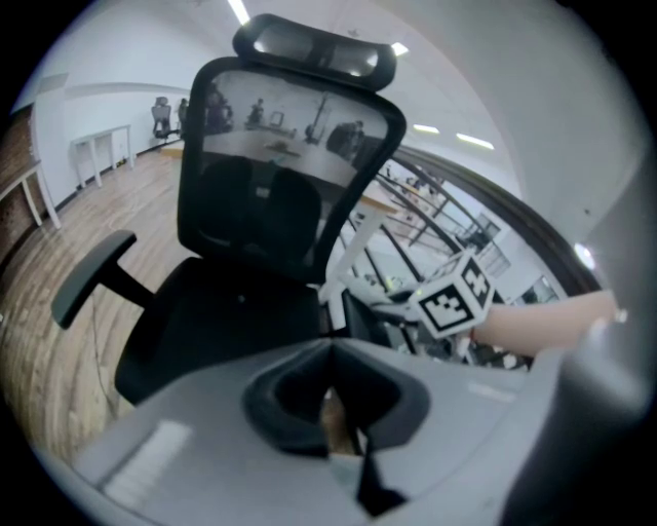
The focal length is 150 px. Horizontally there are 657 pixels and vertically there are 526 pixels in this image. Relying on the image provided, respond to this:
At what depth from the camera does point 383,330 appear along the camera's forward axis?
0.276 meters

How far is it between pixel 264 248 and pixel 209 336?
26.3 cm

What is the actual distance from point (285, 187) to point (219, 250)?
0.267 metres

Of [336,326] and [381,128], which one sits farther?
[336,326]

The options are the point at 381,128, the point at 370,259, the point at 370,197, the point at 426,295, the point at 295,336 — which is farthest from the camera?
the point at 370,259

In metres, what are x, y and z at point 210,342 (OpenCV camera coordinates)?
(-0.277, 0.183, 0.284)

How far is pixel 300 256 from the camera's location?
422mm

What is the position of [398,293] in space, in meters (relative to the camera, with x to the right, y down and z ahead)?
(0.131, 0.055, 0.273)

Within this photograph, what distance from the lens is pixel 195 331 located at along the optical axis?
28.2 cm

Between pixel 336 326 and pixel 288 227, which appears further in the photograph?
pixel 336 326

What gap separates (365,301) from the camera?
0.293 m

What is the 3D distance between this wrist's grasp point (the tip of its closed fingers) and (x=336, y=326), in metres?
0.812

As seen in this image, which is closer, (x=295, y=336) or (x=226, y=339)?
(x=226, y=339)

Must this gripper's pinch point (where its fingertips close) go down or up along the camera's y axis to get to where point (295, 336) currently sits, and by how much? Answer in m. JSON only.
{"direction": "down", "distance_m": 0.138}

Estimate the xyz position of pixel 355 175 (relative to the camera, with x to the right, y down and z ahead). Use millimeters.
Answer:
(63, -212, 333)

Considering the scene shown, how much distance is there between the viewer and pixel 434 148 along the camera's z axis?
151.58 inches

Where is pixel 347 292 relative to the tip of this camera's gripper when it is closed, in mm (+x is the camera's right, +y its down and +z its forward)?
(30, 5, 206)

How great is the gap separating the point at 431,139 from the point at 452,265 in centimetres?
656.3

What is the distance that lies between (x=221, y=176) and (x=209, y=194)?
0.177ft

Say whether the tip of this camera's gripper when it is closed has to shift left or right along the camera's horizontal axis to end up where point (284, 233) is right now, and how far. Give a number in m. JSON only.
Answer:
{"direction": "left", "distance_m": 0.121}

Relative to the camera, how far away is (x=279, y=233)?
1.239 ft

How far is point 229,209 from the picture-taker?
1.069ft

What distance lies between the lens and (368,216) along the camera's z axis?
1.830ft

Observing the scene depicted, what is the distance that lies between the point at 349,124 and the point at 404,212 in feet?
7.606

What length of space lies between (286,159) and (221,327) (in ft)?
1.392

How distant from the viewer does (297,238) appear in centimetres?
39.1

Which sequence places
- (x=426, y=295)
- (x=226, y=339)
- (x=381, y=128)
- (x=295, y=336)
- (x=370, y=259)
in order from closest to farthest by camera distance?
1. (x=426, y=295)
2. (x=381, y=128)
3. (x=226, y=339)
4. (x=295, y=336)
5. (x=370, y=259)
